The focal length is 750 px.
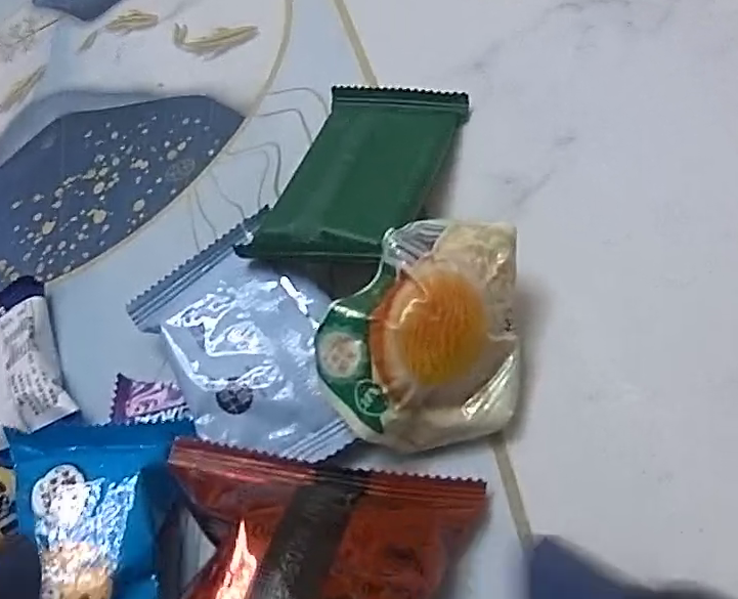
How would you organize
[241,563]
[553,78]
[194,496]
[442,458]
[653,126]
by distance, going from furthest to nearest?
[553,78] > [653,126] > [442,458] > [194,496] > [241,563]

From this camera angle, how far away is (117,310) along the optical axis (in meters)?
0.28

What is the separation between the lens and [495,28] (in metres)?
0.28

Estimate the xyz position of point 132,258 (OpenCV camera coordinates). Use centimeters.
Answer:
(-9.1, -1.7, 28.5)

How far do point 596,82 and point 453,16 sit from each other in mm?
69

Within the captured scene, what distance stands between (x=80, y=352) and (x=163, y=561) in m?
0.10

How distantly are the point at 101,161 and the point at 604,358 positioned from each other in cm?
22.7

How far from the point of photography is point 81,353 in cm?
27.0

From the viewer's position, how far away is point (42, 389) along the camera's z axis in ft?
0.81

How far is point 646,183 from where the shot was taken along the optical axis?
0.764 ft

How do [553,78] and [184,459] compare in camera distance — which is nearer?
[184,459]

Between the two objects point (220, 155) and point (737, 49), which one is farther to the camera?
point (220, 155)

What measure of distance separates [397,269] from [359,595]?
89 mm

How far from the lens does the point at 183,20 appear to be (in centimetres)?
35.1

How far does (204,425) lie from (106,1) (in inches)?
11.10

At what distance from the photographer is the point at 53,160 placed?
1.089 ft

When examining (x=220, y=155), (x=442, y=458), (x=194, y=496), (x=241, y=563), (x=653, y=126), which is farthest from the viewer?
(x=220, y=155)

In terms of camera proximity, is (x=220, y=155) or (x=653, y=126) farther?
(x=220, y=155)

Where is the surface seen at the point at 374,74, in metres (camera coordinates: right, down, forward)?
(0.003, -0.088, 0.291)

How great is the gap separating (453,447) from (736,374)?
8.4 cm

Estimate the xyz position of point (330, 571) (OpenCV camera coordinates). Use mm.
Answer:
(-7, 56, 150)

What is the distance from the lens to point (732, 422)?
191 millimetres

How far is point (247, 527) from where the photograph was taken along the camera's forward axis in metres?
0.16
